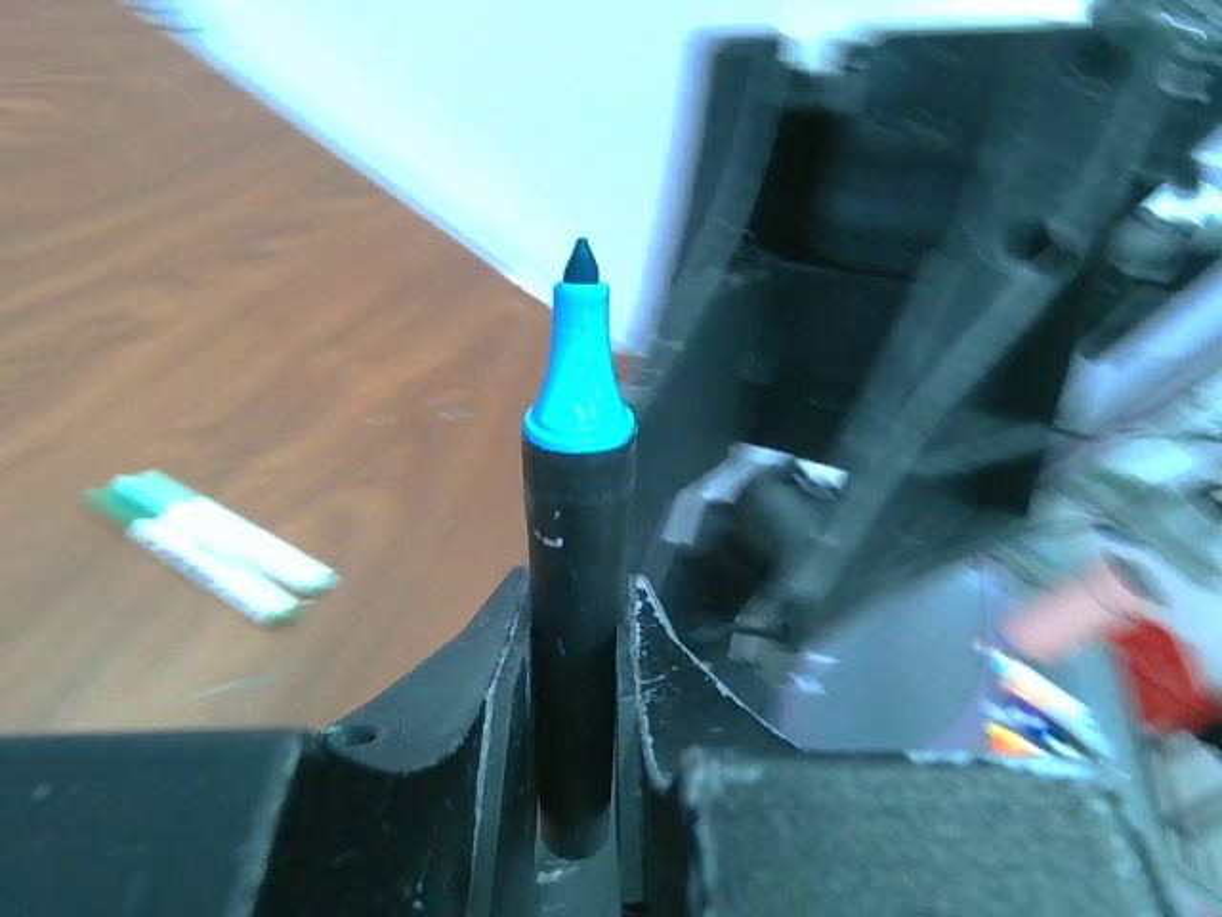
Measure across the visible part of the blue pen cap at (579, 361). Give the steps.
True span: about 2.3 cm
Opposite edges: (579, 283), (579, 453)
Apparent span = 453 - 283 = 170 px
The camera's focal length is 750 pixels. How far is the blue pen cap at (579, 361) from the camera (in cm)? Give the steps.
Distance = focal length * true span / apparent span = 750 * 2.3 / 170 = 10.1 cm
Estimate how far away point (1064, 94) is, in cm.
12.9
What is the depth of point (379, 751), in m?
0.067
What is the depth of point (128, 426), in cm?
44.0
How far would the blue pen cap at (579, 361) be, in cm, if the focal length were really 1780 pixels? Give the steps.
Distance = focal length * true span / apparent span = 1780 * 2.3 / 170 = 24.1 cm
